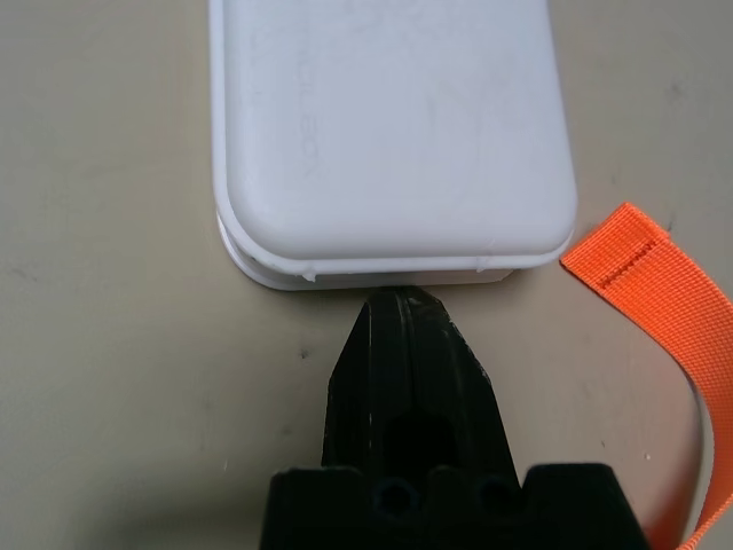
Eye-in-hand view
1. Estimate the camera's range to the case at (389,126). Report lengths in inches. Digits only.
3.9
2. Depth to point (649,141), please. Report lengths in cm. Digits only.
16.5
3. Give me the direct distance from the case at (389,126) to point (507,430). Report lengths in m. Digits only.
0.088
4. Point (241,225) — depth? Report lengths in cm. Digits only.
9.4
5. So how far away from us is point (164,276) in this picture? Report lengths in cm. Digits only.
11.1
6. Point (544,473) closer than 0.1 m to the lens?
Yes
